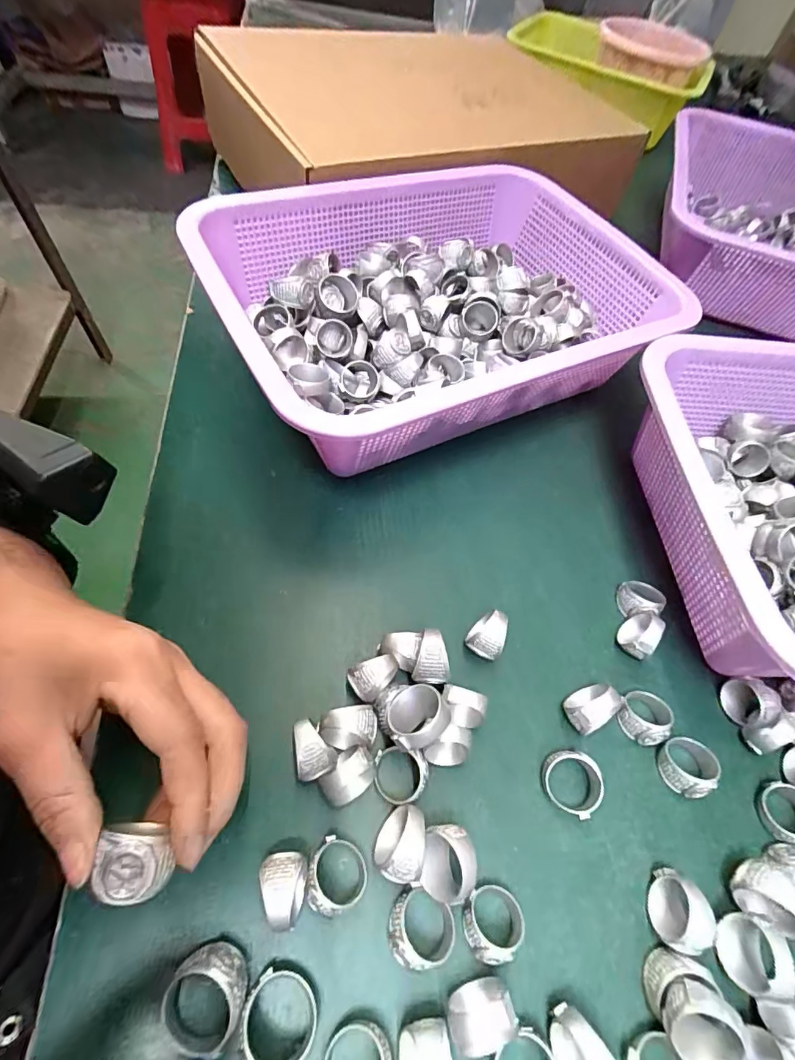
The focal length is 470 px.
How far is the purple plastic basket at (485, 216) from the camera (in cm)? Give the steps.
Edges: (251, 376), (630, 238)
Physical size: about 29.3 cm
Size in the image = sqrt((630 - 251)^2 + (376 - 238)^2) = 403 px
Distance from the camera = focal length * physical size / size in the image = 470 * 29.3 / 403 = 34.2 cm
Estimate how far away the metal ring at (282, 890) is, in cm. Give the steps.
Edges: (282, 851), (282, 931)
Physical size: about 3.2 cm
Size in the image = 931 - 851 = 80 px
Distance from the camera = focal length * physical size / size in the image = 470 * 3.2 / 80 = 18.8 cm
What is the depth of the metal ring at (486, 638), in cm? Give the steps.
Edges: (492, 610), (492, 661)
Physical size: about 2.8 cm
Size in the image = 661 - 610 = 51 px
Distance from the camera = focal length * physical size / size in the image = 470 * 2.8 / 51 = 25.8 cm
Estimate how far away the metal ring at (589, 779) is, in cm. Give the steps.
Edges: (579, 751), (579, 820)
Physical size: about 3.3 cm
Size in the image = 820 - 751 = 69 px
Distance from the camera = focal length * physical size / size in the image = 470 * 3.3 / 69 = 22.5 cm
